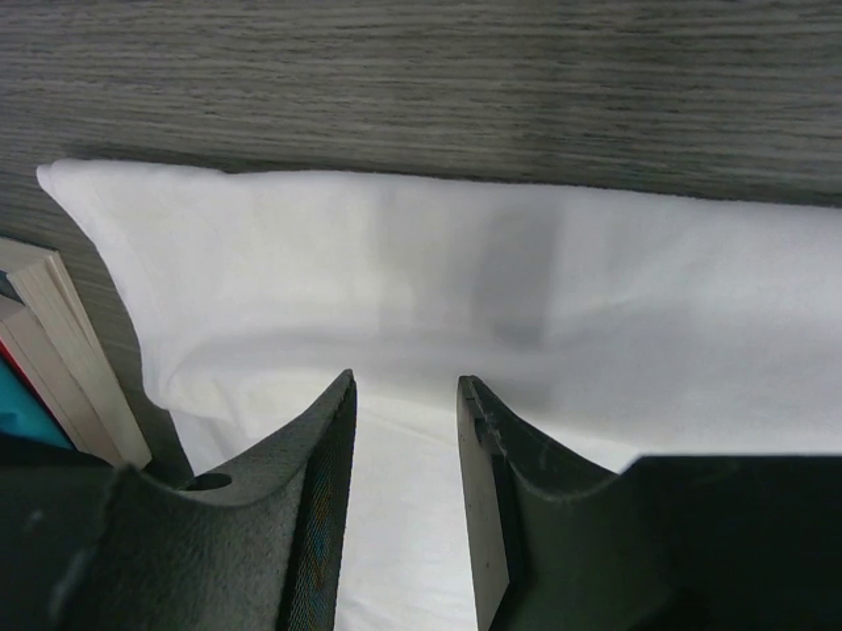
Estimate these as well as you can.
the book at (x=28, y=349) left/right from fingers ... Left 17.6 cm
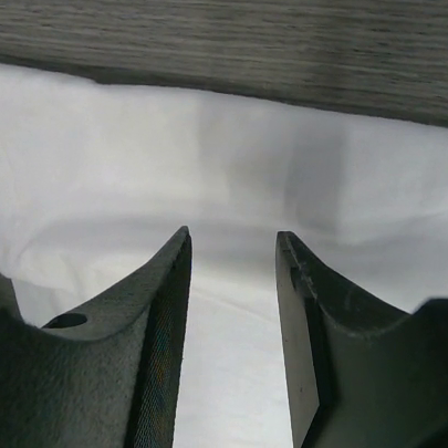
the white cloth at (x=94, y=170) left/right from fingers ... Left 6.2 cm
